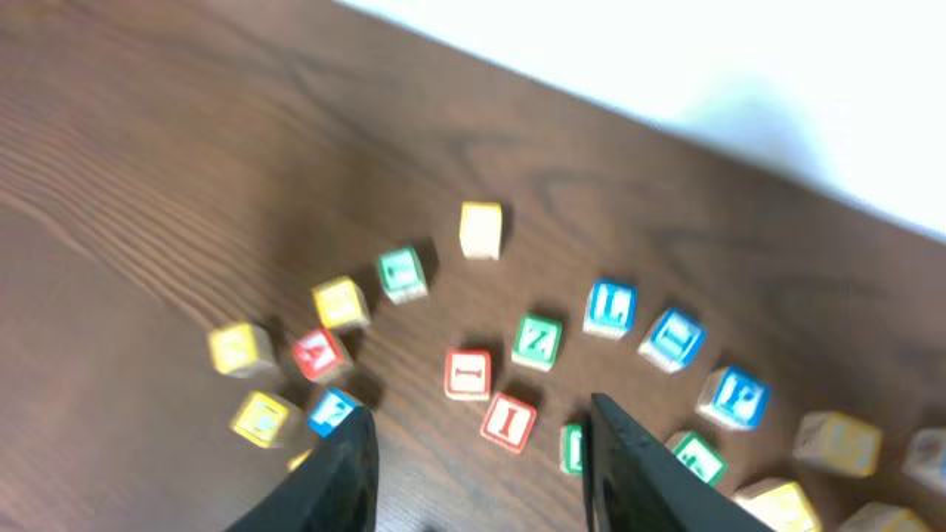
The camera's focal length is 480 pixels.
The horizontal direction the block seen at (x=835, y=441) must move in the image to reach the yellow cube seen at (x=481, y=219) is left.
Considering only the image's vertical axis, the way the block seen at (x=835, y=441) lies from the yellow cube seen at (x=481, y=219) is down.
